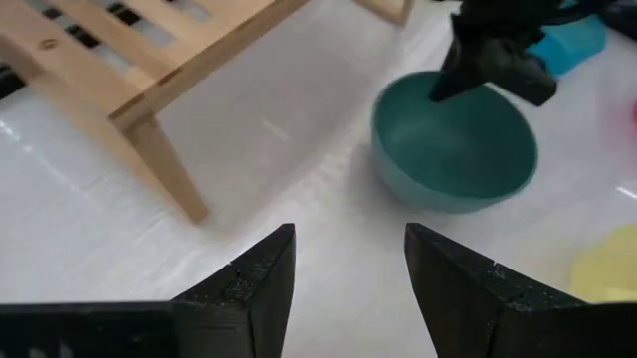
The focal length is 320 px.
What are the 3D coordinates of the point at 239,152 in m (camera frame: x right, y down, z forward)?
(-0.089, -0.033, 0.352)

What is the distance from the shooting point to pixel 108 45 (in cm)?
17.4

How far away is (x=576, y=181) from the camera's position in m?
0.399

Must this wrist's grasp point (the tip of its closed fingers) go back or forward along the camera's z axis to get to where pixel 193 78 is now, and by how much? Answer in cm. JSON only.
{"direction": "forward", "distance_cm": 7.6}

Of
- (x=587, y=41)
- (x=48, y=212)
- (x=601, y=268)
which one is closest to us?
(x=48, y=212)

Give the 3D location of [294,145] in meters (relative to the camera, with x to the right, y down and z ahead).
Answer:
(-0.031, -0.042, 0.365)

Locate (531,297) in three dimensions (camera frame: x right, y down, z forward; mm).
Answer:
(39, 21, 59)

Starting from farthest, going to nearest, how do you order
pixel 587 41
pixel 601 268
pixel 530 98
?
1. pixel 587 41
2. pixel 601 268
3. pixel 530 98

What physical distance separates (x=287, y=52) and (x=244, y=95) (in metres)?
0.095

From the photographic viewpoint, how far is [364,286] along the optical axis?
0.304 m

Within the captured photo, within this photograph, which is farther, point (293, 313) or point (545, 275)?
point (545, 275)

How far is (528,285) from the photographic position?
2.53 inches

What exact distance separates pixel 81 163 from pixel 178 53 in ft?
0.728

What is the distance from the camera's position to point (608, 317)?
0.039 metres

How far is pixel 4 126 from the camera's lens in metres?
0.325

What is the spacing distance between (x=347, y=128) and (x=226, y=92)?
15.2 centimetres

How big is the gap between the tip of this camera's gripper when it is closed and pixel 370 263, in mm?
218

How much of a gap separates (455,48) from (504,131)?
0.092 meters

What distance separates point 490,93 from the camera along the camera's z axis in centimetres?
30.4

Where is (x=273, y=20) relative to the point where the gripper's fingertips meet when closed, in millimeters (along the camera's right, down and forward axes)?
(-42, -126, 102)

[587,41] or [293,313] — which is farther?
[587,41]

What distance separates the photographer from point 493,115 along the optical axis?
0.311m

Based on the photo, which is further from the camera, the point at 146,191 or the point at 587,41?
the point at 587,41

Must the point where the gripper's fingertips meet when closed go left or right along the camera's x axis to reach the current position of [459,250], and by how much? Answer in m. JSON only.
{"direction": "right", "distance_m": 0.026}

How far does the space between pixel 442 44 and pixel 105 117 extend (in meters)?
0.465

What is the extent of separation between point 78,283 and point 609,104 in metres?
0.692

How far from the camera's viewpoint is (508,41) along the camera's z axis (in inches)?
10.14
